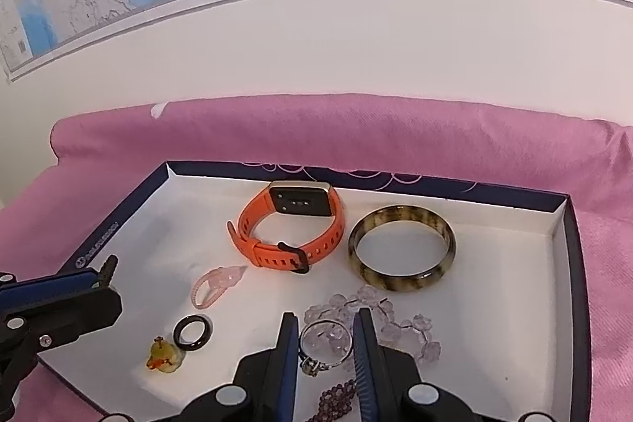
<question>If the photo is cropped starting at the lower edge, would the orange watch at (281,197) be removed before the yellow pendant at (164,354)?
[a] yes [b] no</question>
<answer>b</answer>
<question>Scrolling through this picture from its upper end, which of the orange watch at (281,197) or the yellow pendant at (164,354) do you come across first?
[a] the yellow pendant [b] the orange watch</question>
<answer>b</answer>
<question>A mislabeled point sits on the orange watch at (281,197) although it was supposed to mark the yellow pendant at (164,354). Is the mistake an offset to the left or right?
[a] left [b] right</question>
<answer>b</answer>
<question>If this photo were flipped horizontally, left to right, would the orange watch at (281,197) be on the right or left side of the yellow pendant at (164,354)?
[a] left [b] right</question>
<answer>a</answer>
